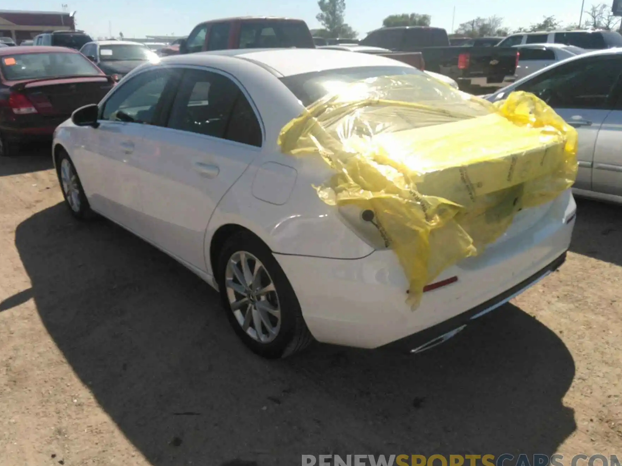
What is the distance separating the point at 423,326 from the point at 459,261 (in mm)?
340

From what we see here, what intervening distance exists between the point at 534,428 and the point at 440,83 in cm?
228

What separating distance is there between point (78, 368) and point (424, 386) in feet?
6.63

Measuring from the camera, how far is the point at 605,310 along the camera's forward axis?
3646mm

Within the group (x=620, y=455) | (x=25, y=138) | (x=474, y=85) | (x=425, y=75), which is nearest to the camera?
(x=620, y=455)

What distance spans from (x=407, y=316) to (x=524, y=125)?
60.3 inches

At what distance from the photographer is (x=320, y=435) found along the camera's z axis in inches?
105

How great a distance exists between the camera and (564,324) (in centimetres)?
351

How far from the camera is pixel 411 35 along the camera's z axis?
1562 cm

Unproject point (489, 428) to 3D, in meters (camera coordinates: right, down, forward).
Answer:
(0.87, 0.95, 2.66)

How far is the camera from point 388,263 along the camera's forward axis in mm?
2382

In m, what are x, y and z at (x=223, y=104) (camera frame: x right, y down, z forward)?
(-0.53, -0.78, 3.36)

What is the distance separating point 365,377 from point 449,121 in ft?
4.97

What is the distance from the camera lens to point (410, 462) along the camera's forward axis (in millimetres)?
2489

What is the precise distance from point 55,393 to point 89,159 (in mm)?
2375

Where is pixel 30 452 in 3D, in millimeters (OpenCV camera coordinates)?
(-1352, 1061, 2640)

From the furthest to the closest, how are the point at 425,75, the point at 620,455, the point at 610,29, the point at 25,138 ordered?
the point at 610,29
the point at 25,138
the point at 425,75
the point at 620,455

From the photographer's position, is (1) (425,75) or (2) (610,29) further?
(2) (610,29)

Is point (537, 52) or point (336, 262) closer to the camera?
point (336, 262)

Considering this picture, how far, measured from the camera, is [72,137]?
16.8 ft

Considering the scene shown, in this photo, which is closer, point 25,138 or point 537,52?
point 25,138

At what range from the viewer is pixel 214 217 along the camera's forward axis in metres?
3.19

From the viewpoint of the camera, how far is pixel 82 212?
5.44 meters
